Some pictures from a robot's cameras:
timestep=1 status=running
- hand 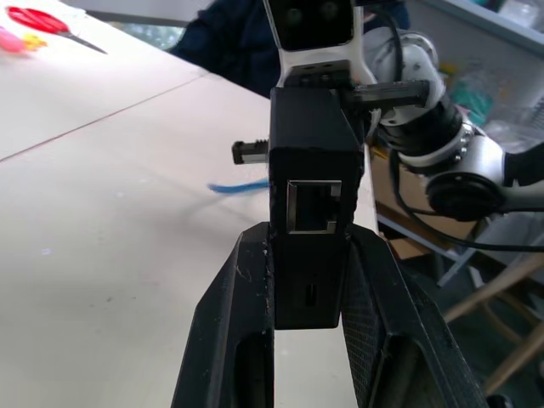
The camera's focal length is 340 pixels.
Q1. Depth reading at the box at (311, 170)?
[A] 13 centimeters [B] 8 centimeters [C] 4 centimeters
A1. [B]

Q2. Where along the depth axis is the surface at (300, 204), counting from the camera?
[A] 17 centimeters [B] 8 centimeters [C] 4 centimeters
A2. [B]

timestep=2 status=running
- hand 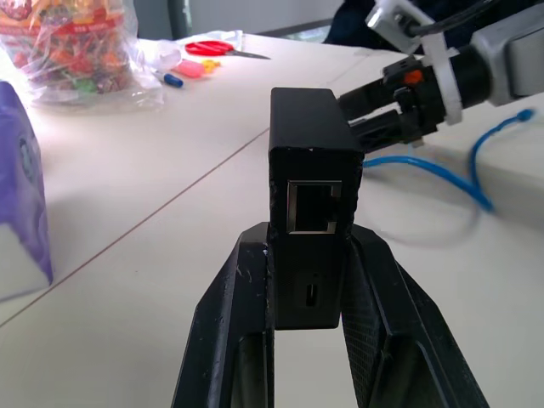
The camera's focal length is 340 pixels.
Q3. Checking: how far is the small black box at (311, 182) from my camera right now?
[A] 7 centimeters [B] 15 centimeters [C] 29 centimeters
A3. [A]

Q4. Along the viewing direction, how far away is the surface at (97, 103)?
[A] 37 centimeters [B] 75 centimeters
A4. [A]

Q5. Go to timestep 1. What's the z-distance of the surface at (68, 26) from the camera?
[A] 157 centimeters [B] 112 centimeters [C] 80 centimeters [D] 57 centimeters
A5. [D]

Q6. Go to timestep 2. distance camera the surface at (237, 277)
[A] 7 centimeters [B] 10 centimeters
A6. [A]

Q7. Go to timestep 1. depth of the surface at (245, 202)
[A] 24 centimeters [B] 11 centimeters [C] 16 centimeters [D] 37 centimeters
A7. [D]

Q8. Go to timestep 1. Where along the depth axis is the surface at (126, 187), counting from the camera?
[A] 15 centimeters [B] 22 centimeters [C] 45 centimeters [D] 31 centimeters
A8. [D]

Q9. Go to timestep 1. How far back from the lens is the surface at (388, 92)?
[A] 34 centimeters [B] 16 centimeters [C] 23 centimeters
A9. [B]

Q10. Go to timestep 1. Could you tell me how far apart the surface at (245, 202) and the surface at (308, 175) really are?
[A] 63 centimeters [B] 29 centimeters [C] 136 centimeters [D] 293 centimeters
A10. [B]

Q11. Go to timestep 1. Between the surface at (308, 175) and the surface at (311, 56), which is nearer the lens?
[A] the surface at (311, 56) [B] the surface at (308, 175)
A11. [B]

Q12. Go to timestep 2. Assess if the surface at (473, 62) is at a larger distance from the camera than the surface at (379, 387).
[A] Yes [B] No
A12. [A]

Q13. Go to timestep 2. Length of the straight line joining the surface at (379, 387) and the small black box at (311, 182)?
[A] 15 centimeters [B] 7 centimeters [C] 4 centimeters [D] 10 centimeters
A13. [C]

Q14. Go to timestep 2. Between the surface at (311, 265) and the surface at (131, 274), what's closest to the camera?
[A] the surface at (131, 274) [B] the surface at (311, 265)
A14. [B]

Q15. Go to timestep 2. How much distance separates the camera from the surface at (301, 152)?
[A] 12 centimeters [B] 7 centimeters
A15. [B]

